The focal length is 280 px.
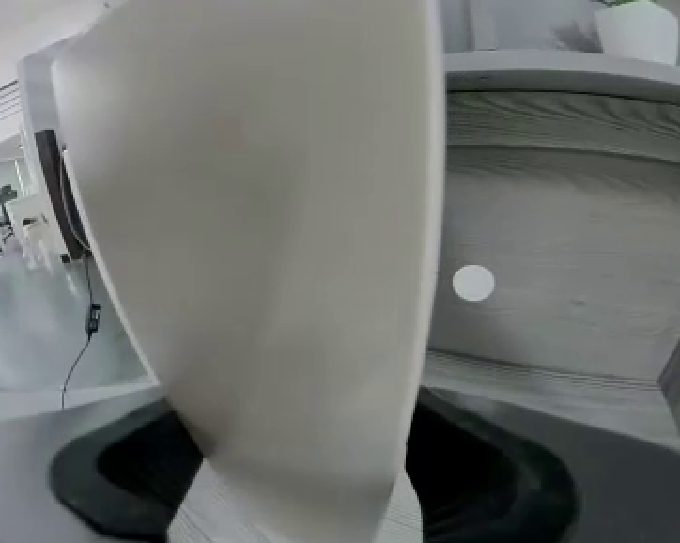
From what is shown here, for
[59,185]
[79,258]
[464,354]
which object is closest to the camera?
[464,354]

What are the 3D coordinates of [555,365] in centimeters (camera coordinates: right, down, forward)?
(29.1, 12.9, 33.4)

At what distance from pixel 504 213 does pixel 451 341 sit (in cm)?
19.0

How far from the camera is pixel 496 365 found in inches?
14.33

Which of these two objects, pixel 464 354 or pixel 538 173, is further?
pixel 464 354

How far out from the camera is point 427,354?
1.314 feet

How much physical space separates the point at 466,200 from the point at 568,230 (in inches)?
4.57

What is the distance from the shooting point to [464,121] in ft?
0.819

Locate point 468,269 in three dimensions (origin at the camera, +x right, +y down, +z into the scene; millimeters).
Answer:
(156, -1, 334)

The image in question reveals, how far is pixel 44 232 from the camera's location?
6.684 ft

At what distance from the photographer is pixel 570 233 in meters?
0.264

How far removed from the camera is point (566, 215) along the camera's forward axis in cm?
25.8

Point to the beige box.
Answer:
(271, 158)

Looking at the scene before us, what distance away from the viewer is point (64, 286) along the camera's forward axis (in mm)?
1783

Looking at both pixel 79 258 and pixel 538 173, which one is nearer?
pixel 538 173

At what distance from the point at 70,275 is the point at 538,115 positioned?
3.120m

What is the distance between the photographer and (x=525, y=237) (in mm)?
288

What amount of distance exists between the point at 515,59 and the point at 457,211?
19.1cm
